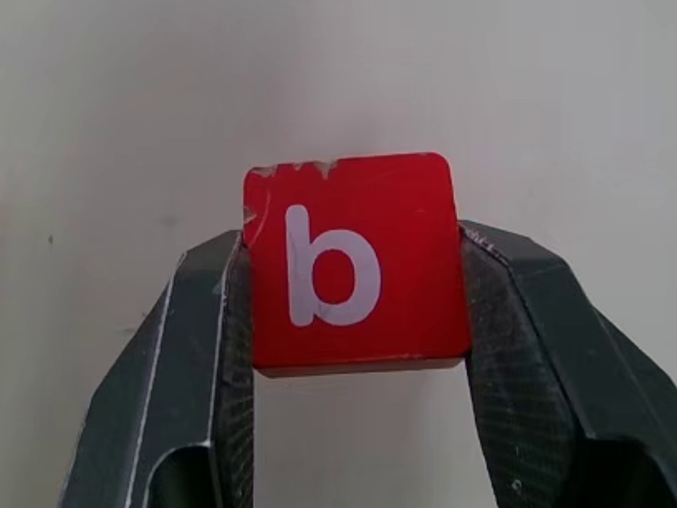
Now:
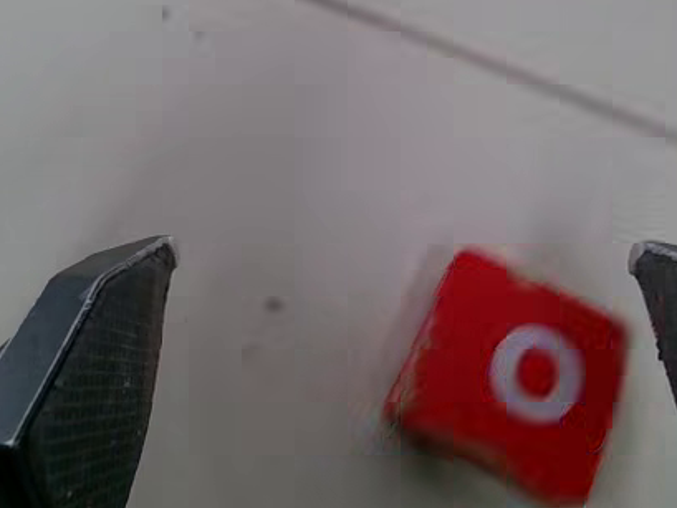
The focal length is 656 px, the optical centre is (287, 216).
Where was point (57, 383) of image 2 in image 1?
on the gripper
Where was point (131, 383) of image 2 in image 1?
on the gripper
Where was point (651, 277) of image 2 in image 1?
on the gripper
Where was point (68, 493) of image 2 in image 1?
on the gripper
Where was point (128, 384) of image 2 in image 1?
on the gripper
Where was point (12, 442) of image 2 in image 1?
on the gripper
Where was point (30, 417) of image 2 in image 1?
on the gripper
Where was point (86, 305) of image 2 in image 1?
on the gripper
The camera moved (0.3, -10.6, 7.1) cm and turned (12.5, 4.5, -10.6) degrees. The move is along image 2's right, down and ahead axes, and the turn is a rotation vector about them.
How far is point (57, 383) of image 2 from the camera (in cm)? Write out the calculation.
In image 1: it moves with the camera, so can't triangulate
Depth by eye ≈ 6.2 cm
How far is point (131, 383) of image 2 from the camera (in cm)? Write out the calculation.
In image 1: it moves with the camera, so can't triangulate
Depth by eye ≈ 8.1 cm
